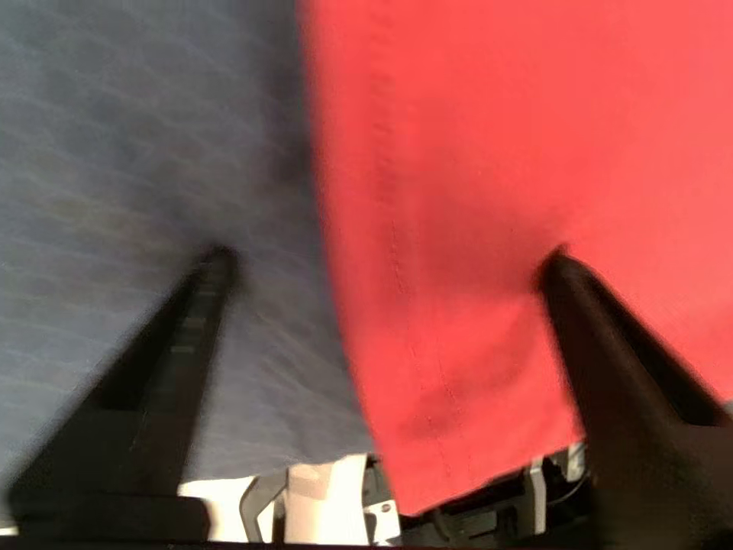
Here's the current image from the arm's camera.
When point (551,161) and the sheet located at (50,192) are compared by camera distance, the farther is point (551,161).
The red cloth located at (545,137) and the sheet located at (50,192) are 3.8 in apart.
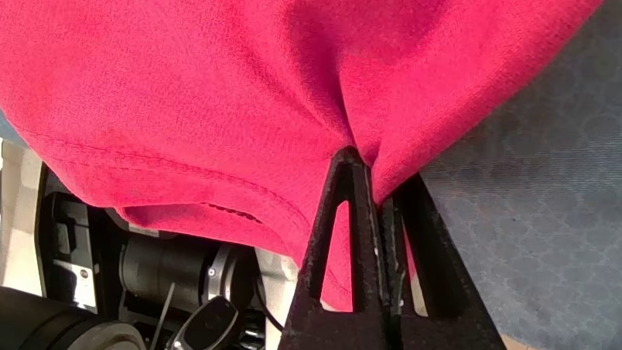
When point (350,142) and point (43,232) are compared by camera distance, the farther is point (43,232).
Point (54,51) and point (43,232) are 23.4 in apart.
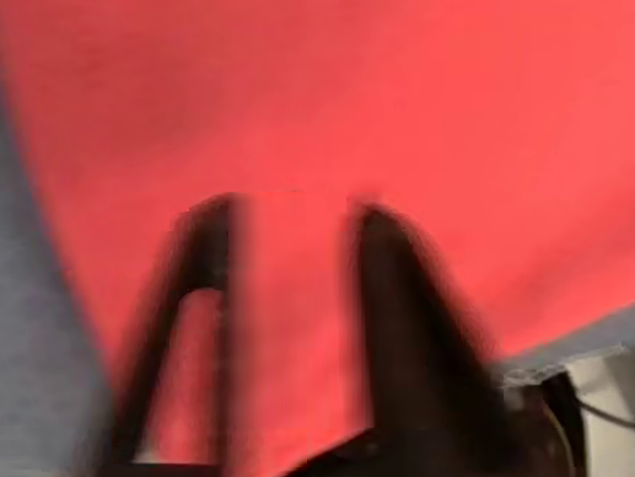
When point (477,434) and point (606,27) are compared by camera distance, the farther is point (606,27).
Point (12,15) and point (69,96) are 0.6 in apart.
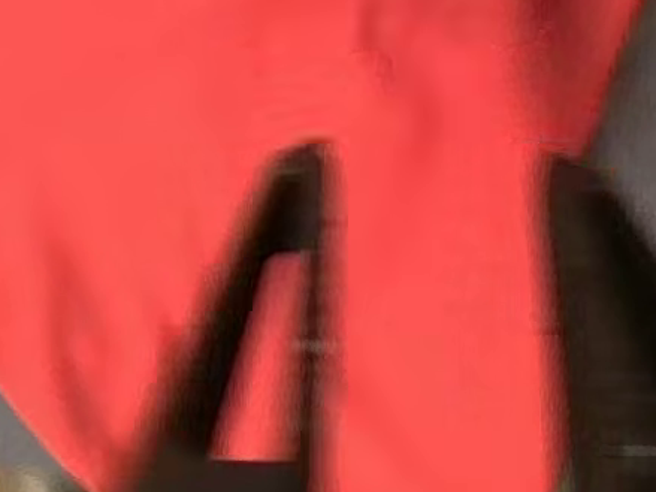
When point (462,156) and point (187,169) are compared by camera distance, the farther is point (187,169).
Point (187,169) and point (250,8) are 1.7 in apart.
